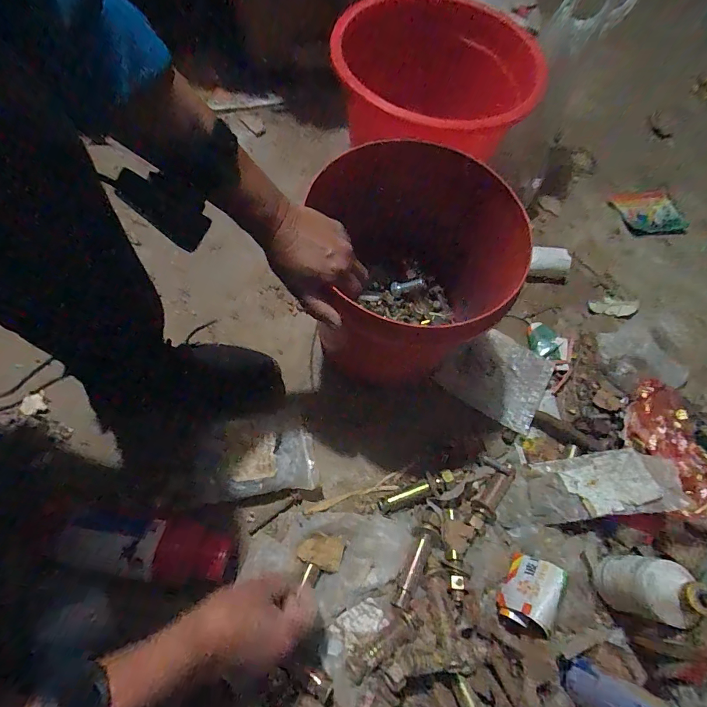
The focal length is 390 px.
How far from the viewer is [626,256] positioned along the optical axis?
74.3 centimetres

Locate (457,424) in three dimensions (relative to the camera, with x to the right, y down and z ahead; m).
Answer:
(0.149, 0.103, 0.565)

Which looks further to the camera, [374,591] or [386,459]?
[386,459]

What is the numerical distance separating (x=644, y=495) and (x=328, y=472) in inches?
15.42

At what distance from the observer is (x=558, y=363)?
60.7 centimetres

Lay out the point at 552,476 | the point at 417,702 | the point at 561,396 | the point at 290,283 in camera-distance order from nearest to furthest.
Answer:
the point at 290,283 → the point at 417,702 → the point at 552,476 → the point at 561,396

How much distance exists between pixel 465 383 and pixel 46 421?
0.587 metres

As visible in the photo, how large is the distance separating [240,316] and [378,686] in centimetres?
50.8

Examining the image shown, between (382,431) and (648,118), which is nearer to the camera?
(382,431)

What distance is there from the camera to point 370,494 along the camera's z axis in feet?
1.738

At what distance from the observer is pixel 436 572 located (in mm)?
473

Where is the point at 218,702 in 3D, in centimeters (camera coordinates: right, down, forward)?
(-14.5, 37.4, 42.0)

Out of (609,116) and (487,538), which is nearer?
(487,538)

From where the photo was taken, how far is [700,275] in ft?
2.336

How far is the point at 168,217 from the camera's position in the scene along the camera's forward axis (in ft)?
1.061

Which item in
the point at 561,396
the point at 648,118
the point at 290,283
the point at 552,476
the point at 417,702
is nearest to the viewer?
the point at 290,283

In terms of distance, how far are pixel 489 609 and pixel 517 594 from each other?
49 millimetres

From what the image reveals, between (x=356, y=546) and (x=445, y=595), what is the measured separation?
0.385ft

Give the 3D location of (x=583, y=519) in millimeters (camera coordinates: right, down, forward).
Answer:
(287, 207, 489)

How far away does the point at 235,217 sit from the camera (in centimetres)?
34.1

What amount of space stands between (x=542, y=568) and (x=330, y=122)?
613 millimetres

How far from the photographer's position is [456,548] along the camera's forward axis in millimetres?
481

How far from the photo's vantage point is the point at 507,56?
0.533 m
